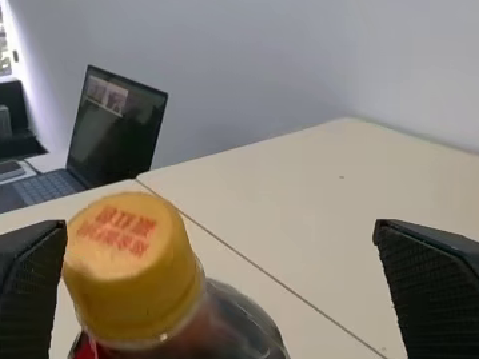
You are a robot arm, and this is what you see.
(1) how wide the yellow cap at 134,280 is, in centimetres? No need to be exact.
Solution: 2
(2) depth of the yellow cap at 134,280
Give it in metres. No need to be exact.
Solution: 0.09
